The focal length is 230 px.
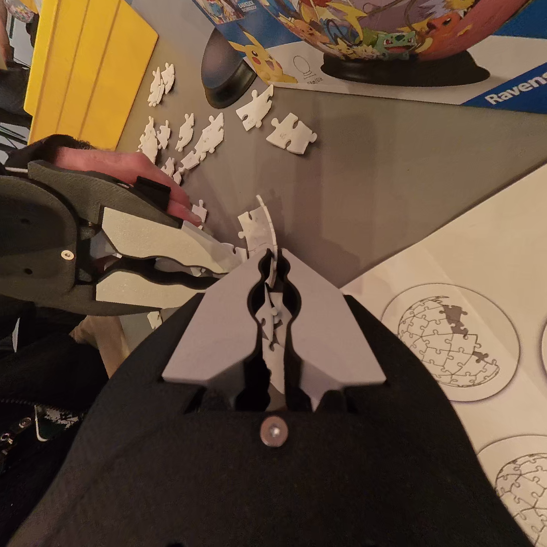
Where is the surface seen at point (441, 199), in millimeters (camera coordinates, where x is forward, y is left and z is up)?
(110, -81, 36)

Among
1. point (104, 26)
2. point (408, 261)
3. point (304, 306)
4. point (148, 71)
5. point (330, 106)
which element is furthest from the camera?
point (148, 71)

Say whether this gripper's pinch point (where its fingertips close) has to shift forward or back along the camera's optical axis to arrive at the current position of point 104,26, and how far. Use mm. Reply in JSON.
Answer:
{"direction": "forward", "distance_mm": 143}

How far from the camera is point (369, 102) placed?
136mm

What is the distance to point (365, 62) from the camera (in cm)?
11.2

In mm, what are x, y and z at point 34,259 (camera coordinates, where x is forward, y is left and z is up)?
(128, 134, 8)

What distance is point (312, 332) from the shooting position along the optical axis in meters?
0.078

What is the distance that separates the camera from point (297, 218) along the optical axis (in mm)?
161

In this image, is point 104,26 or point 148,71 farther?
point 148,71

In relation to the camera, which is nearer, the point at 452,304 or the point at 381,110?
the point at 452,304

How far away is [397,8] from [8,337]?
0.544m

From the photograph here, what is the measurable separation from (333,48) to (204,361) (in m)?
0.154

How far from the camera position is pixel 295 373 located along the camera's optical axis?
0.240ft

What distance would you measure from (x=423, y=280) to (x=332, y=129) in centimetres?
11.0

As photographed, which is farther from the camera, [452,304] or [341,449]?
[452,304]

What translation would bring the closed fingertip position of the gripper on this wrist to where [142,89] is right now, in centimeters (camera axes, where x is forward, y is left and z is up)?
(20.2, 20.3, 27.0)

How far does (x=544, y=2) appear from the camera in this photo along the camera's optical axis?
62mm

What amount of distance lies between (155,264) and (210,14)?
0.169 metres

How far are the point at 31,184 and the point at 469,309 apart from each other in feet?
0.696

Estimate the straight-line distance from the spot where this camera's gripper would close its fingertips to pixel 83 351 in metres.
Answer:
0.389

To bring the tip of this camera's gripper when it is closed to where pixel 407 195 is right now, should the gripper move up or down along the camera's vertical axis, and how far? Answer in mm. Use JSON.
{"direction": "up", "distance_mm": 26}

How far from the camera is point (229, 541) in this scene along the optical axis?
0.120 feet

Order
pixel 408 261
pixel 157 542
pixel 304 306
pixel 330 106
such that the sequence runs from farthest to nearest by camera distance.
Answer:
pixel 330 106 → pixel 408 261 → pixel 304 306 → pixel 157 542

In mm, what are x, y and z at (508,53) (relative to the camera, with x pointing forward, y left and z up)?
(77, -79, 74)

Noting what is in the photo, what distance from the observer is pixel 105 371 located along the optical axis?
0.353 m

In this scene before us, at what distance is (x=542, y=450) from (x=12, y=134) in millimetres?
2046

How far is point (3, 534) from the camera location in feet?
0.673
